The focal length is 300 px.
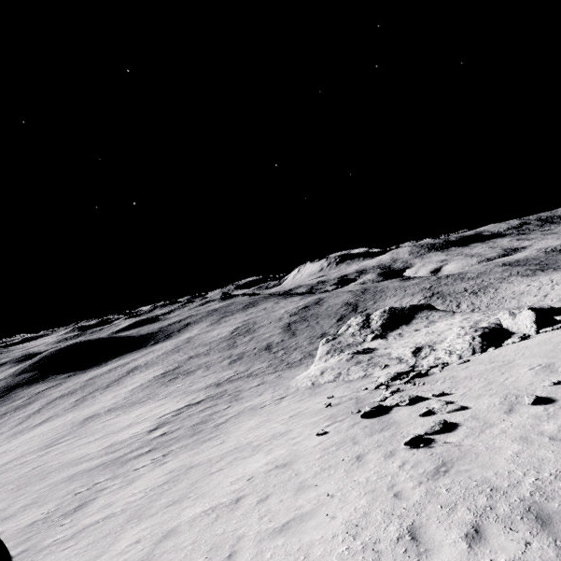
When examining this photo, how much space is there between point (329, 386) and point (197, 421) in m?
11.9

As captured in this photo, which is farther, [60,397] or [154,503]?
[60,397]

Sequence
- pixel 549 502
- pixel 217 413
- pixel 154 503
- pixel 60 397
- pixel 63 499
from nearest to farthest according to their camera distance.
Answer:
pixel 549 502 < pixel 154 503 < pixel 63 499 < pixel 217 413 < pixel 60 397

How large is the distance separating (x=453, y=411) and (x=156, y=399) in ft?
141

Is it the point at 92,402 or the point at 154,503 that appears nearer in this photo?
the point at 154,503

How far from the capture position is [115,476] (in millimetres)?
17042

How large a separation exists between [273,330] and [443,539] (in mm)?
72295

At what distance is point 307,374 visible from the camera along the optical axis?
106 feet

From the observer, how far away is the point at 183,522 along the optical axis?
9278 mm

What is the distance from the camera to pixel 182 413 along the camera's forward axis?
1220 inches

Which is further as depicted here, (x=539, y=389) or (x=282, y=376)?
(x=282, y=376)

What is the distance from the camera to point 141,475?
15.7 m

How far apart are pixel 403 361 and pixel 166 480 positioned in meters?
20.8

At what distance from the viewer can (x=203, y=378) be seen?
50130 mm

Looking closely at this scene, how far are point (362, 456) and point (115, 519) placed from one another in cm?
960

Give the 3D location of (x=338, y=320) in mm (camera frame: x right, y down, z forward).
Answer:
(13595, 9742, 70219)

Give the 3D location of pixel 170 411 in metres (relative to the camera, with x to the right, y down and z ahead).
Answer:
(-12.40, 14.84, 33.49)

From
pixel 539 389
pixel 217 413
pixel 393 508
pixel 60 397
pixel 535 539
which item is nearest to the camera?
pixel 535 539

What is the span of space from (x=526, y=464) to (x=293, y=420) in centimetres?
1288

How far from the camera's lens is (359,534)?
6.18m

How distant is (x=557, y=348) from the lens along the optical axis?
1468 centimetres

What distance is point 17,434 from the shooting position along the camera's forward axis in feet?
183

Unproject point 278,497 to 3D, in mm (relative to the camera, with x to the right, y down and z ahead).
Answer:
(-58, 6540, 8891)
